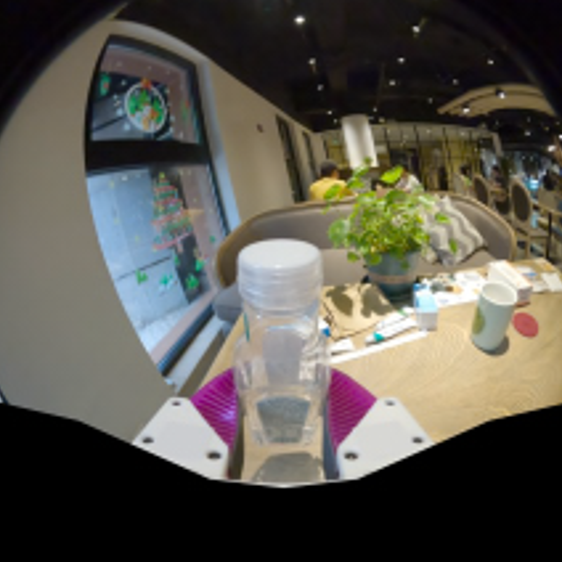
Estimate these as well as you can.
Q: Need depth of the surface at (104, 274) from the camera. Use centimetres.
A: ~59.5 centimetres
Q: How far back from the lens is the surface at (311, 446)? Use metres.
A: ~0.233 metres
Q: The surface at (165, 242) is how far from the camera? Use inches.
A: ~44.4 inches
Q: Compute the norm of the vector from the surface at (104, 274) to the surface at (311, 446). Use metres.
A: ~0.751 metres
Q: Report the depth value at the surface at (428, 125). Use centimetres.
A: ~415.7 centimetres
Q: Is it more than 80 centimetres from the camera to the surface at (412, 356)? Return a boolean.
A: false
